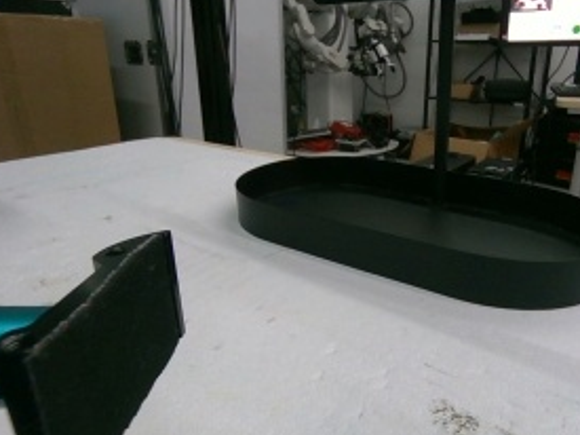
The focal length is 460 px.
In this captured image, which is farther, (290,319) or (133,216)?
(133,216)

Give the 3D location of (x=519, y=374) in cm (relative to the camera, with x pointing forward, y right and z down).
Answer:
(19.0, 10.1, 7.0)

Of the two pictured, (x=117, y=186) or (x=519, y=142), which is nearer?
(x=117, y=186)

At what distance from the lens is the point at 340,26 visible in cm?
298.2

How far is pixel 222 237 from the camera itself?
1.163 ft

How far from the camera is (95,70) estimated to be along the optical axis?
204.8cm

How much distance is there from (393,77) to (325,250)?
3525 mm

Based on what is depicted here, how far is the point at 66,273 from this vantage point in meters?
0.311

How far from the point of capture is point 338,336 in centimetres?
22.7

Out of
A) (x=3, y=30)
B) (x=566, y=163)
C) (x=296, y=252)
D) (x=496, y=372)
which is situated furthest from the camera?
(x=566, y=163)

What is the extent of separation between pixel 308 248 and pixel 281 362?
0.381 ft

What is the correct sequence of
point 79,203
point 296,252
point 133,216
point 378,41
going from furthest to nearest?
point 378,41
point 79,203
point 133,216
point 296,252

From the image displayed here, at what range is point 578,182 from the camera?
5.159 ft

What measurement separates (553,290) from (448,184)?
175 millimetres

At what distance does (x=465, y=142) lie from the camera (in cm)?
253.8

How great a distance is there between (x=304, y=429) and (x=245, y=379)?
1.58 inches

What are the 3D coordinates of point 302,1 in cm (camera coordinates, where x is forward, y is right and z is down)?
(286.2, 8.6, -133.1)

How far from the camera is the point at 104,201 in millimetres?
454

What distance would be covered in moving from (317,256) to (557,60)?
3.141 meters

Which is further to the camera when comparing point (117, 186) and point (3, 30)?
point (3, 30)

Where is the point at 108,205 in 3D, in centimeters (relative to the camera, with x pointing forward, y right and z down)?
(44.0, -16.3, -1.0)

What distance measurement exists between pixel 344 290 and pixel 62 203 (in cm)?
30.9

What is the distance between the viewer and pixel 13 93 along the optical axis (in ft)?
6.052
